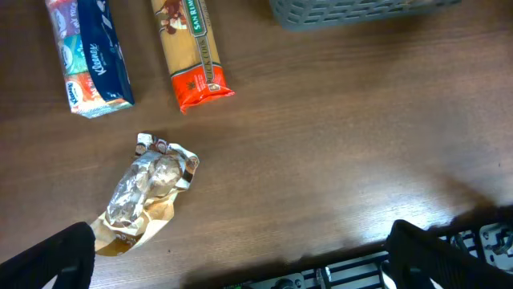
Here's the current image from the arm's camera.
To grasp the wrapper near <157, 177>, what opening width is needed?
8.9 cm
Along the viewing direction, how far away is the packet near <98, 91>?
35.7 cm
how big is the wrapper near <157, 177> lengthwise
18.1 cm
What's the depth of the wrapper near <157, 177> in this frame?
36.2 cm
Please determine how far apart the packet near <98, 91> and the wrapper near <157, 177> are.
14.2 cm
